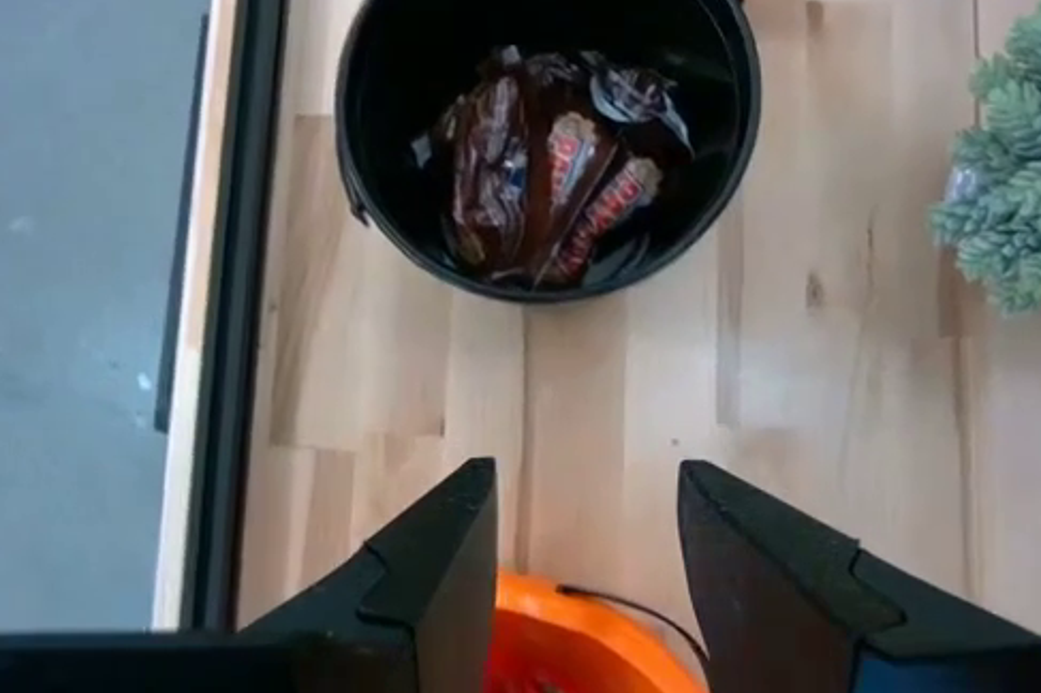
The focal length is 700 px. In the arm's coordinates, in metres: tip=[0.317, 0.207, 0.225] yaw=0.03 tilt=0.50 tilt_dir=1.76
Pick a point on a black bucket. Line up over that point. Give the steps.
Black bucket: at (665, 22)
Where the gripper would land: (591, 474)
Offset right in the image ≈ 0.032 m
Offset up in the image ≈ 0.175 m
Image right, in the arm's axes = (cos(yaw), sin(yaw)) = (cos(0.03), sin(0.03)) = (1.000, 0.030)
Image up, in the arm's axes = (-sin(yaw), cos(yaw)) = (-0.030, 1.000)
Move = offset right · image right + offset up · image up = 0.032 · (1.000, 0.030) + 0.175 · (-0.030, 1.000) = (0.027, 0.176) m
Target = tip + move = (0.317, 0.207) + (0.027, 0.176) = (0.344, 0.383) m
Distance to move = √(0.027² + 0.176²) = 0.178 m
Lined up to begin with (within 0.02 m)? 0.178 ≥ 0.02, so no
